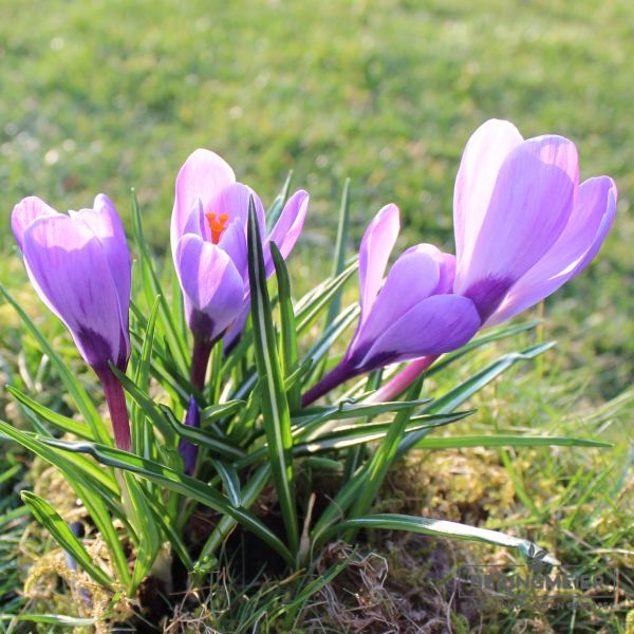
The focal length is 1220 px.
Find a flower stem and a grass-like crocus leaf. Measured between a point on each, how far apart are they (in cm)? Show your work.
Flower stem: pixel (116, 408), depth ≈ 31.3 cm
Grass-like crocus leaf: pixel (271, 379), depth ≈ 31.1 cm
Offset in the image plane ≈ 4.0 cm
Depth offset = 31.3 - 31.1 = 0.2 cm
Distance = √(offset in the image plane² + depth offset²) = √(4.0² + 0.2²) = 4.0 cm
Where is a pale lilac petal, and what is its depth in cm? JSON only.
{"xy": [520, 219], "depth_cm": 28.5}
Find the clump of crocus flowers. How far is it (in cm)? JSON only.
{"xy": [396, 305], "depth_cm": 29.9}
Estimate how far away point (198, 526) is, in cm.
36.3
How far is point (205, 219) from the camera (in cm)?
30.6
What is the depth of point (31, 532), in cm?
40.4
